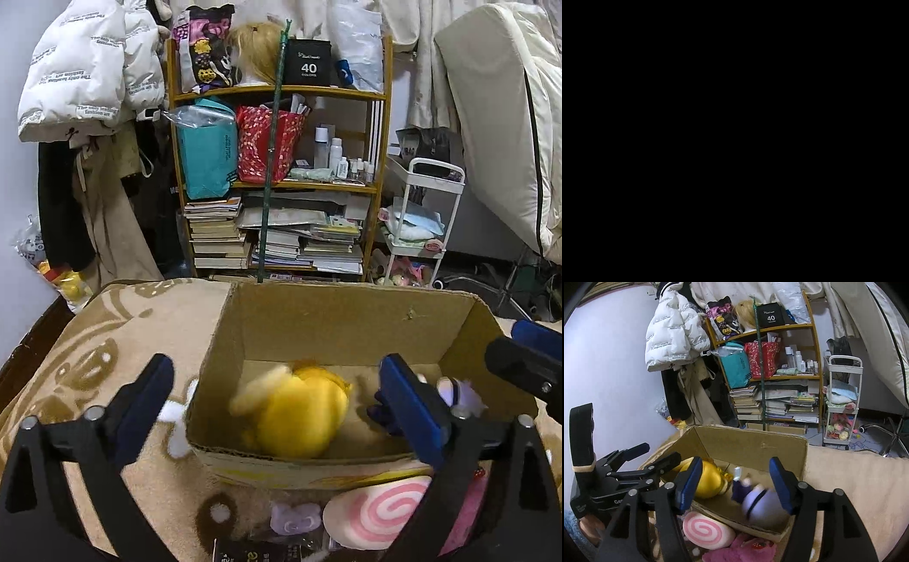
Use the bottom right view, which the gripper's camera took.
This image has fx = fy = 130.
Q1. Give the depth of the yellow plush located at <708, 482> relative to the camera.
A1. 22.4cm.

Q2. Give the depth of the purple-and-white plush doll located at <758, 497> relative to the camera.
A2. 16.0cm.

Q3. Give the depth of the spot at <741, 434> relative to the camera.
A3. 24.3cm.

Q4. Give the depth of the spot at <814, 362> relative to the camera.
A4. 69.3cm.

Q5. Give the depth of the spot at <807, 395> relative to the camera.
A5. 81.2cm.

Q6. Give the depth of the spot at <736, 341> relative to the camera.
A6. 78.0cm.

